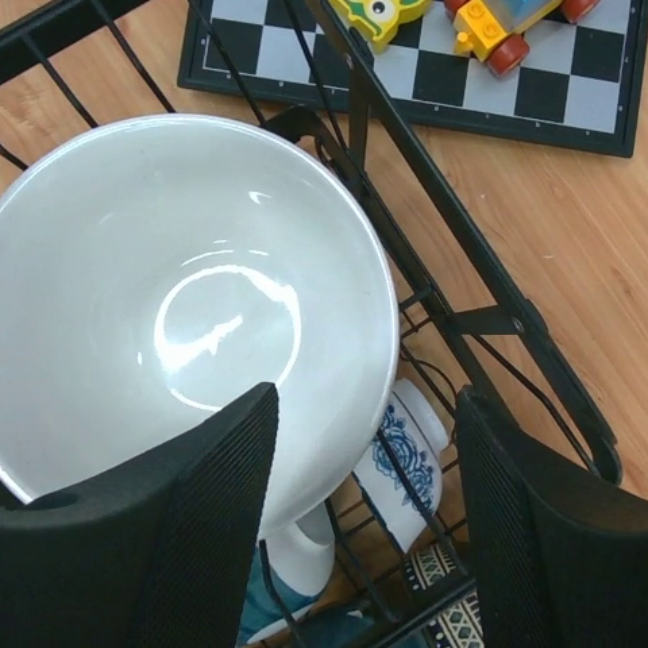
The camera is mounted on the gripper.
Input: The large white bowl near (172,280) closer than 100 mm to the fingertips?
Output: yes
